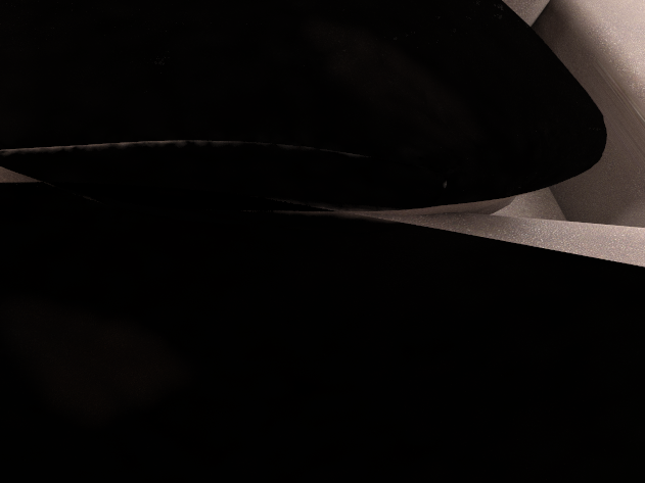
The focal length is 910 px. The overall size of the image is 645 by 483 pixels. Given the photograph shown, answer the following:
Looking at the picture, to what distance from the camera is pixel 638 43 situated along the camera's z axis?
1.37 meters

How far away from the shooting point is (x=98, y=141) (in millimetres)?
1235

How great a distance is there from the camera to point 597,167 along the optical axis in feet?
4.29

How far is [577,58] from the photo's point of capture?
4.61 feet

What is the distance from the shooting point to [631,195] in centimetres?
121

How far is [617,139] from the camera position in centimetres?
126

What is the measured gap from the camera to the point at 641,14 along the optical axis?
58.1 inches

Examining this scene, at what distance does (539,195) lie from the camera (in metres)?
1.37
